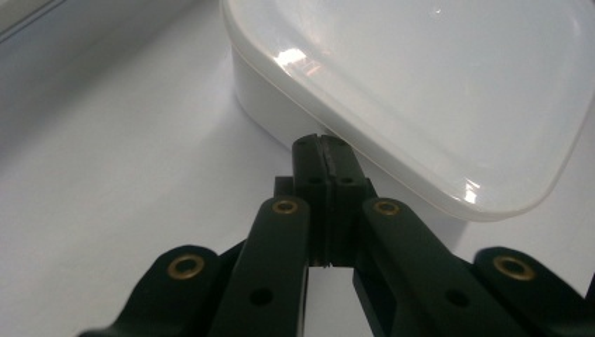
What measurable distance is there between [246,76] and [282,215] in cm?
8.9

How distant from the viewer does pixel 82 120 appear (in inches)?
5.34

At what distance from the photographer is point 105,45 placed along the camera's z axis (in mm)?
146

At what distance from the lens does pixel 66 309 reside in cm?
11.7

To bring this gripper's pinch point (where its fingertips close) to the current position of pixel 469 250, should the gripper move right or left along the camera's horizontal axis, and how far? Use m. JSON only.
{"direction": "right", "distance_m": 0.083}

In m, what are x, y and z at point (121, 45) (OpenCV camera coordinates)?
(-0.086, -0.060, 0.148)

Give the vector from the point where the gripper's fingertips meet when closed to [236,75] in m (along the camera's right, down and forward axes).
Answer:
(-0.035, -0.042, 0.043)

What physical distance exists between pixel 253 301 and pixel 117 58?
0.14 m

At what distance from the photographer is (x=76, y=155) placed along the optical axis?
0.431 feet

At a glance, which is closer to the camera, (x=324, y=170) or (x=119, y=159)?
(x=324, y=170)

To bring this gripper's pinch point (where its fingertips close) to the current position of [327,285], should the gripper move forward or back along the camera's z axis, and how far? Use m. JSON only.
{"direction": "forward", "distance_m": 0.030}

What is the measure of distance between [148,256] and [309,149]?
0.08 metres

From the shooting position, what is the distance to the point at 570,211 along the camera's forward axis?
0.569ft

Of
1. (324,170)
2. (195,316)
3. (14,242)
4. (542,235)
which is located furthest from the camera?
(542,235)

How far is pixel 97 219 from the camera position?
0.416ft

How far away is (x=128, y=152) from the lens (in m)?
0.14

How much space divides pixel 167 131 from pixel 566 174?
22.4cm

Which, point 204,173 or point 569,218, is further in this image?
point 569,218

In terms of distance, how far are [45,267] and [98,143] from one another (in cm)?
5.3

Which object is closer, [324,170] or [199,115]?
[324,170]

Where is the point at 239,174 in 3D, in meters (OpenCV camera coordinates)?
(-0.027, 0.003, 0.143)

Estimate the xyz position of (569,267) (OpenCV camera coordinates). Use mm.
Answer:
(147, 54, 164)

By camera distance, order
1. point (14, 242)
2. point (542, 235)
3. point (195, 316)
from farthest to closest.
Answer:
1. point (542, 235)
2. point (14, 242)
3. point (195, 316)

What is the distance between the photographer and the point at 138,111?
0.14 metres

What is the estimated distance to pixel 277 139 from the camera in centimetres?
15.0

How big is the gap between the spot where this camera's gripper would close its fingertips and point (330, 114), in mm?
22

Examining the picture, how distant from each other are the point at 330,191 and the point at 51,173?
121 mm
